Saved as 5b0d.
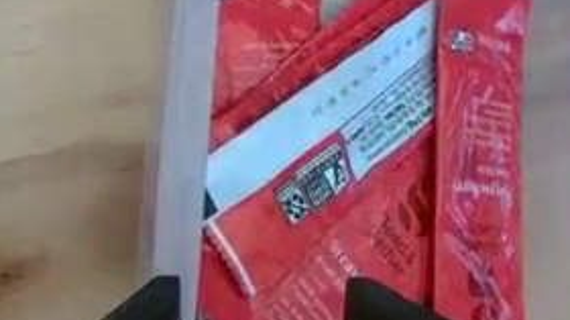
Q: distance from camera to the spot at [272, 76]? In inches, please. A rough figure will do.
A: 8 inches
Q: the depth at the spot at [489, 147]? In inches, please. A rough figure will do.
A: 10 inches
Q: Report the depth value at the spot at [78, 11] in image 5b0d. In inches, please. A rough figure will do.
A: 8 inches
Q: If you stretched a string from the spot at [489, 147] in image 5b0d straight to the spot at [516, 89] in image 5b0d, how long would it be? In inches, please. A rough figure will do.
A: 1 inch
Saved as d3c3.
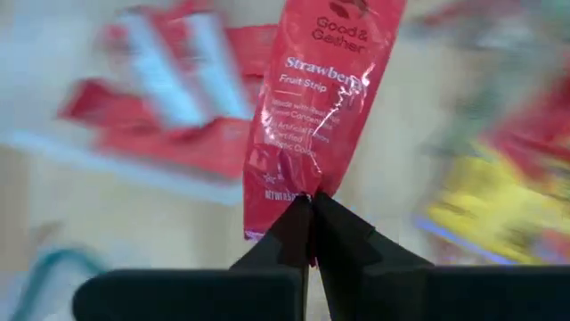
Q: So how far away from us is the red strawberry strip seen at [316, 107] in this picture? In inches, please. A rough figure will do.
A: 4 inches
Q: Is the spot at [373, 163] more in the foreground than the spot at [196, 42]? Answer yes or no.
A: yes
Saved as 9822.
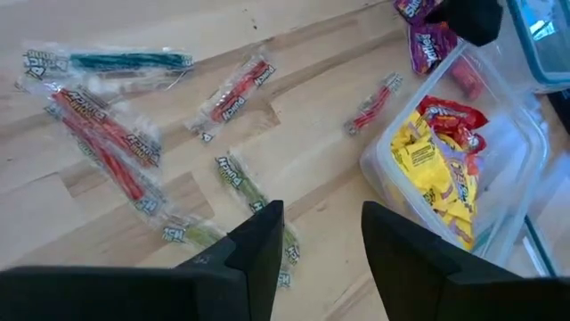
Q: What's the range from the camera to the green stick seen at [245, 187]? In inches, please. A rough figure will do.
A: 10 inches
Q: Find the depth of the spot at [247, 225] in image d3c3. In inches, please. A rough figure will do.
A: 4 inches
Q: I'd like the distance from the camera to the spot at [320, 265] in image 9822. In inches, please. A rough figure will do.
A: 11 inches
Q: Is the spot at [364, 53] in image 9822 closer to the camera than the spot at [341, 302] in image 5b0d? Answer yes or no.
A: no
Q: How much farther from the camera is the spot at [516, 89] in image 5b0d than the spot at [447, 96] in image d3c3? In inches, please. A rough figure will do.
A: 2 inches
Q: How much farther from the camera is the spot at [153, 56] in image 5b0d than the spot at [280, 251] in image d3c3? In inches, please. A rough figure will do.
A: 6 inches
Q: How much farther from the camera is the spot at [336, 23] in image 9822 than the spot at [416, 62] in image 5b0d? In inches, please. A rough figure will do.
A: 4 inches
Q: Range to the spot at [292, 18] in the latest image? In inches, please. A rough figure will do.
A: 13 inches
